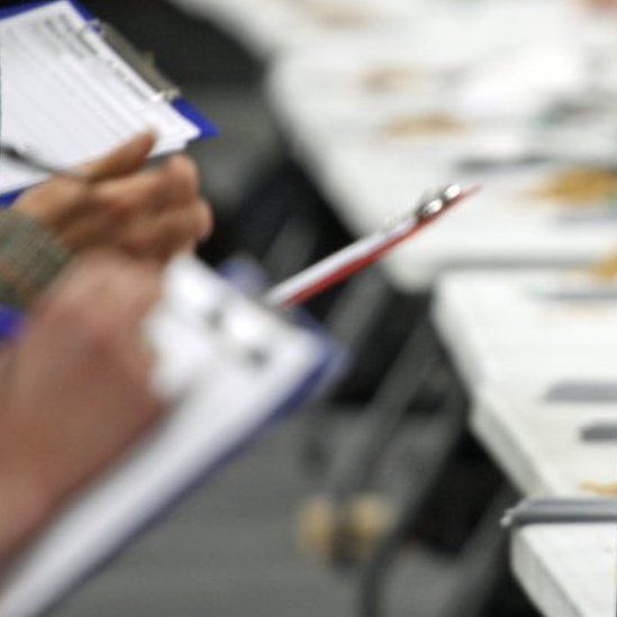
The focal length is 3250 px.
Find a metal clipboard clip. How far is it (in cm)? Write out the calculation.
Pixel: (132, 60)
Edge pixels: (87, 21), (178, 98)
Span in pixels = √((178 - 87)² + (98 - 21)²) = 119 px
Physical span ≈ 10.5 cm
Depth = focal length × physical span / span in pixels = 3250 × 10.5 / 119 = 286.8 cm
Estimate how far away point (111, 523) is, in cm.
212.5
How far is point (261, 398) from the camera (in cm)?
218.8
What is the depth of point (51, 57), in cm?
285.9
